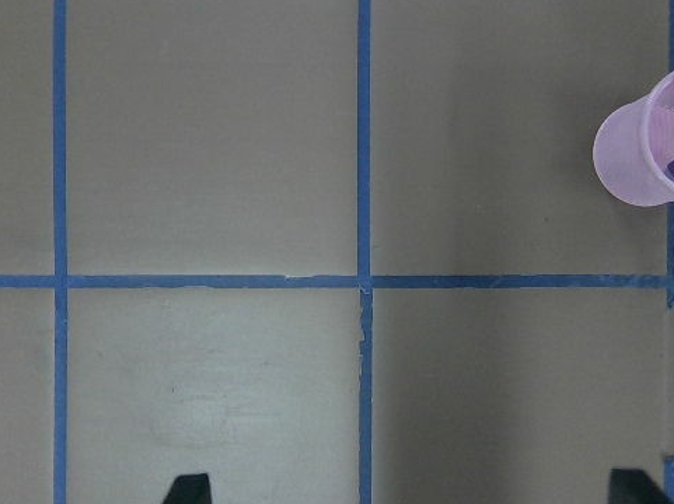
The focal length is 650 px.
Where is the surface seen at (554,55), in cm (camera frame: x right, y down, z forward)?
(17.2, -15.6, 51.0)

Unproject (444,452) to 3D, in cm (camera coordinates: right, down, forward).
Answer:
(8.6, 16.0, 51.4)

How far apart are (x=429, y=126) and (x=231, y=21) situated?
178 mm

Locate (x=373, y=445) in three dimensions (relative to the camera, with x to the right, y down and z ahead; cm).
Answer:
(2.9, 15.4, 51.7)

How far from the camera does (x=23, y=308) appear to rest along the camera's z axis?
0.526m

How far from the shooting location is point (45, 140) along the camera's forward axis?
1.726ft

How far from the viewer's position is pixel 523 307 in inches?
20.12

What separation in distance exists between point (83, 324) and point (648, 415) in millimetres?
454

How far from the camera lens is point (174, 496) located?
0.134 meters

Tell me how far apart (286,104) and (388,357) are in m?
0.218

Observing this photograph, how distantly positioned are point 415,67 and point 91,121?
0.261 meters

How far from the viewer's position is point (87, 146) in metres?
0.525

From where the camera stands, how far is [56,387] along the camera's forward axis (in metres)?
0.526

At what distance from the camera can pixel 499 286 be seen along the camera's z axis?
512mm

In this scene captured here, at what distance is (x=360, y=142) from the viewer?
51.6 centimetres

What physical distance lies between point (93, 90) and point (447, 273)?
0.318m

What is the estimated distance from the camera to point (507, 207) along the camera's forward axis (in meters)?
0.512

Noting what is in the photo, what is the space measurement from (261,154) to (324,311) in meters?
0.135
